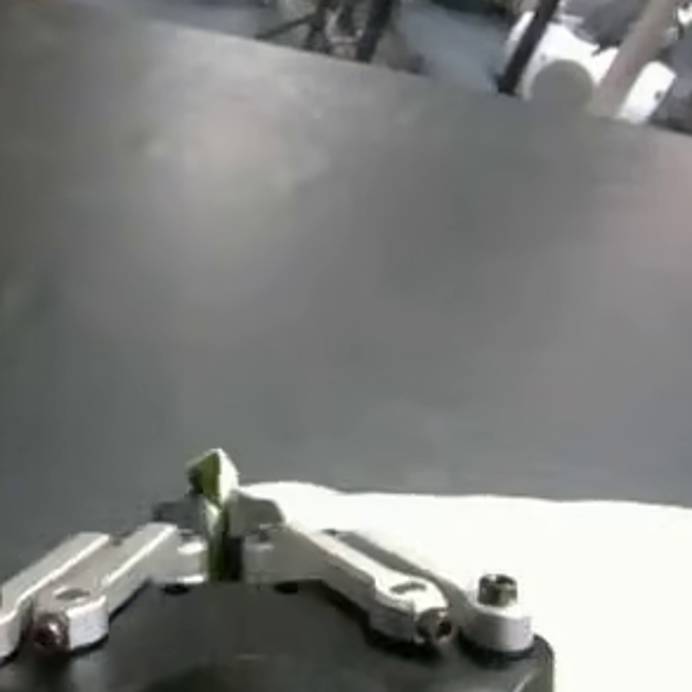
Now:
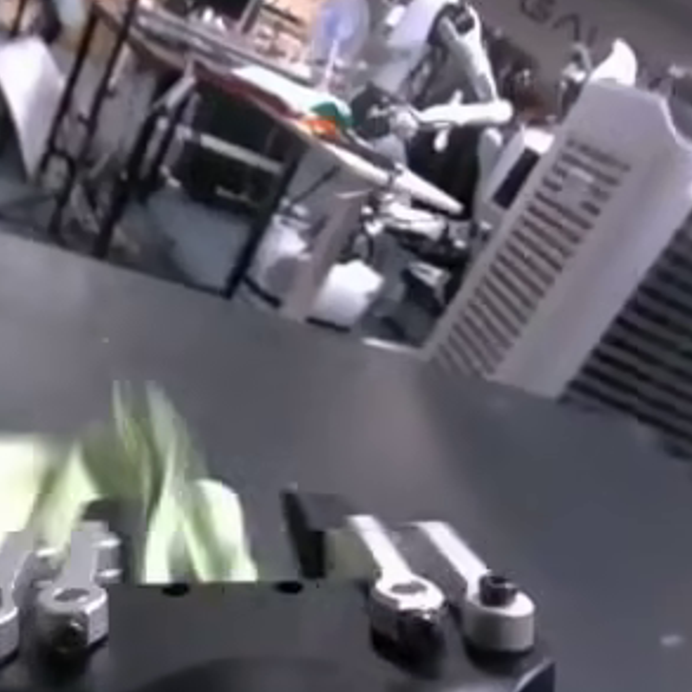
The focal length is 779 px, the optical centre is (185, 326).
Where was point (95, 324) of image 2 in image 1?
[566, 166]
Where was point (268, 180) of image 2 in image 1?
out of view
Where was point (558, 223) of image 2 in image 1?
out of view
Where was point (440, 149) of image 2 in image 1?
out of view
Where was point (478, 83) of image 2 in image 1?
out of view
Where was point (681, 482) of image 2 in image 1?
out of view
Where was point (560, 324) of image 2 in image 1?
out of view
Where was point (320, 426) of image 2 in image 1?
out of view
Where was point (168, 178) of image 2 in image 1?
out of view
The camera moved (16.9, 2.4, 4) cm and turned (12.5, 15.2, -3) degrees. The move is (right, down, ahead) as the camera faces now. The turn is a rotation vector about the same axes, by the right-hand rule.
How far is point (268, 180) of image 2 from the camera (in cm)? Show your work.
Same point in image 1: out of view, so can't triangulate
Depth ≈ 419.3 cm
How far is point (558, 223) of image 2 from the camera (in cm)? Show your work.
Same point in image 1: out of view, so can't triangulate
Depth ≈ 141.6 cm
